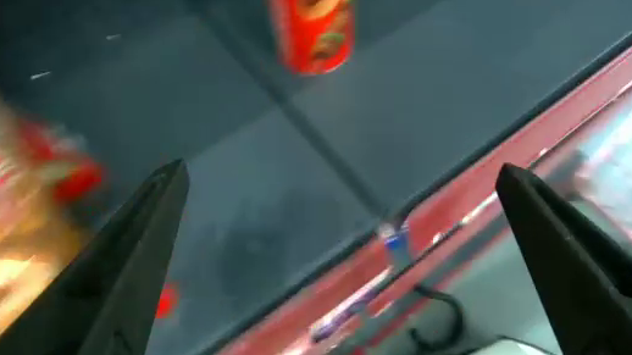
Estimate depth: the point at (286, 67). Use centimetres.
36.3 centimetres
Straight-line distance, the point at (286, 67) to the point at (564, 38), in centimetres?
24.8 centimetres
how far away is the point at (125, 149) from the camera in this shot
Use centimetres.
33.5 centimetres
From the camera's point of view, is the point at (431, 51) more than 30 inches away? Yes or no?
no
